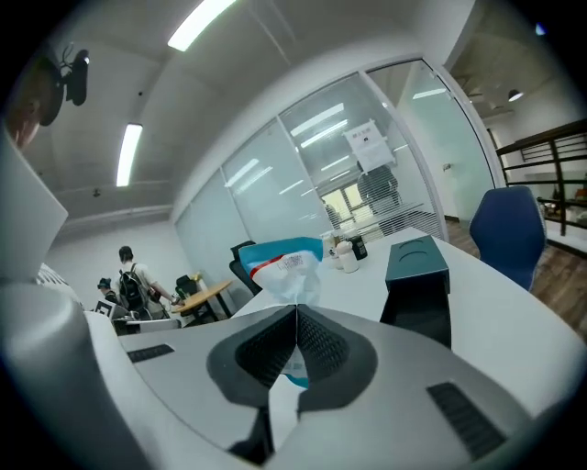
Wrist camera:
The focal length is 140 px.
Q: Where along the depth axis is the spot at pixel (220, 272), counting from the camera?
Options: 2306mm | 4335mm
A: 2306mm
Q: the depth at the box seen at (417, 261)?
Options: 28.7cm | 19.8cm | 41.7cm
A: 28.7cm
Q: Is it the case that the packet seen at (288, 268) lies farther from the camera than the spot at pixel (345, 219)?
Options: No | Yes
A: No
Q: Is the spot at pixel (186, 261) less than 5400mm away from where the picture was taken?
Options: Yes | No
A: Yes
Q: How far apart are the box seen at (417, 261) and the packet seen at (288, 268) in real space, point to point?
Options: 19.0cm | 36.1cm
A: 36.1cm
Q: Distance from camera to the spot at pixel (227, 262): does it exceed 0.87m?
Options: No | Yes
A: Yes
